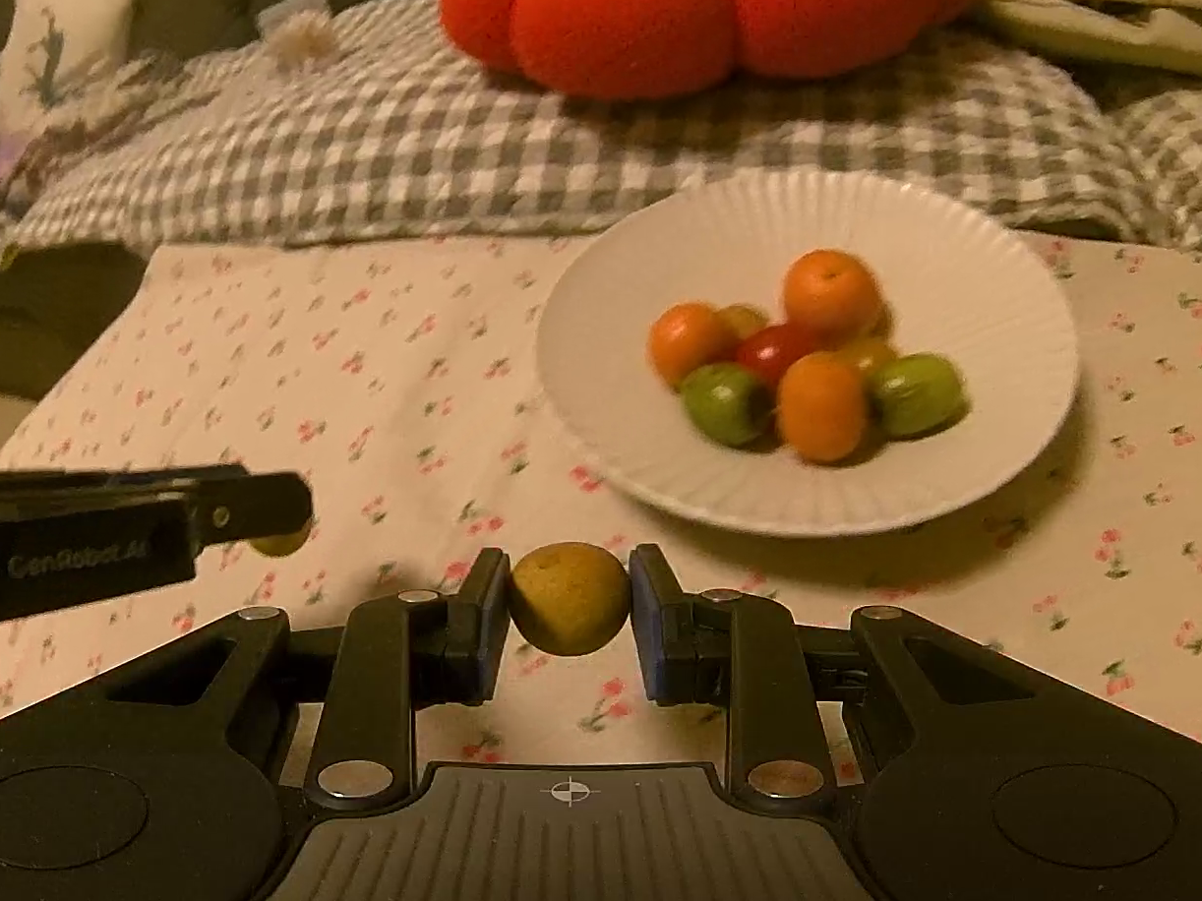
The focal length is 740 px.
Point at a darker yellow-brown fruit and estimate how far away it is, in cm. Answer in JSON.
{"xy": [570, 599], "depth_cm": 12.3}
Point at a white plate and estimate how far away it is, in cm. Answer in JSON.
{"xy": [995, 417], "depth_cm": 22.1}
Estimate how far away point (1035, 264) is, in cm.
25.5
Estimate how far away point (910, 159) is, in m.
0.339
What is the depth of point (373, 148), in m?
0.457
